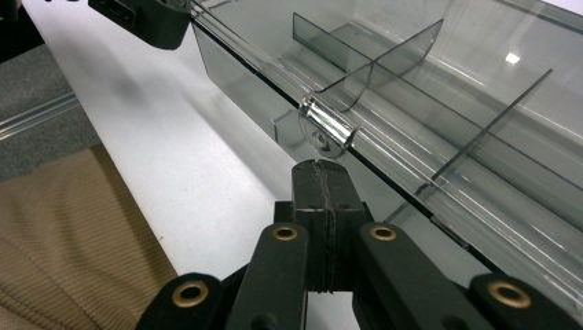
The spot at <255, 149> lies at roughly 14.8 centimeters from the camera.
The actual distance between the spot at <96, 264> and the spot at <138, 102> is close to 11.1 centimeters.
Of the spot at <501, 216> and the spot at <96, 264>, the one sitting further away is the spot at <96, 264>.
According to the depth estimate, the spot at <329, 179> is 8.4 centimeters from the camera.
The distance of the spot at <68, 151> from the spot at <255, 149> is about 113.9 centimeters.
